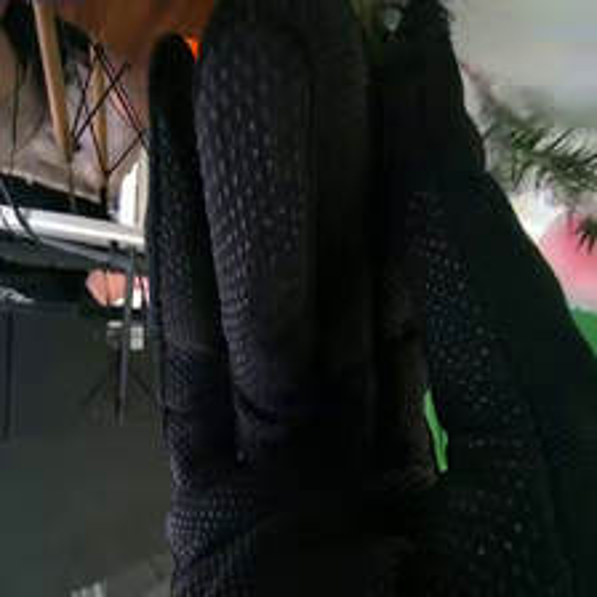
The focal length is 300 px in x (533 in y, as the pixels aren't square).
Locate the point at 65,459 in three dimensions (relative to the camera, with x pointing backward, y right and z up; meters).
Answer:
(-0.630, -0.499, -0.194)

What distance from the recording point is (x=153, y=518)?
74.9 centimetres

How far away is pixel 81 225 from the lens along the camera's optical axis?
528 millimetres

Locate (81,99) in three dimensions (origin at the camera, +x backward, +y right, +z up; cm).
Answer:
(-80.3, -59.3, 29.8)

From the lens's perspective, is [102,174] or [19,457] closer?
[19,457]

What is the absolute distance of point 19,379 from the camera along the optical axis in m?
0.584

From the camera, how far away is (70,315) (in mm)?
639

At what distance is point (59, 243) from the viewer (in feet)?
1.868

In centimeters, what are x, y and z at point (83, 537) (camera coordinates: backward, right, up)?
(-65.2, -47.6, -29.6)

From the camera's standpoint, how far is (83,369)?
0.653 metres

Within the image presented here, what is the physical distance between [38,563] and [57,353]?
237 millimetres

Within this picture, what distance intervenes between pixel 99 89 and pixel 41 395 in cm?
50.7

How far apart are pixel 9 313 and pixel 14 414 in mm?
111

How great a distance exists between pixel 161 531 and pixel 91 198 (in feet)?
1.800

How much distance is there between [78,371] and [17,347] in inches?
4.03

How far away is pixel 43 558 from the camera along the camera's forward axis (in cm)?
60.7

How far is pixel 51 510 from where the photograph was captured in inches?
24.24

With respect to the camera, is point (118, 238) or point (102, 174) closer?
point (118, 238)

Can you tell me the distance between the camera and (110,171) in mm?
859

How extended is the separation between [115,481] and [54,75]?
0.518m
